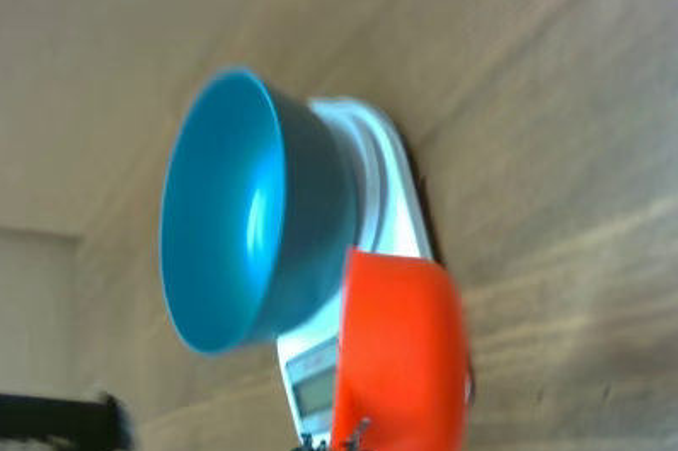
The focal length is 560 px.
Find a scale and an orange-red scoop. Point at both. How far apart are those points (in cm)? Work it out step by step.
Scale: pixel (392, 234), depth ≈ 32.0 cm
Orange-red scoop: pixel (404, 336), depth ≈ 11.4 cm
Gap in the image plane ≈ 3.9 cm
Depth gap = 32.0 - 11.4 = 20.6 cm
Straight-line distance = √(gap in the image plane² + depth gap²) = √(3.9² + 20.6²) = 21.0 cm
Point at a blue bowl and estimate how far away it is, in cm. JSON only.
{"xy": [259, 189], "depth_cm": 39.9}
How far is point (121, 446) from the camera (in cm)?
16.6
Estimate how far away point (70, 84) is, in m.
0.626
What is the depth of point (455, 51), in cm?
32.5
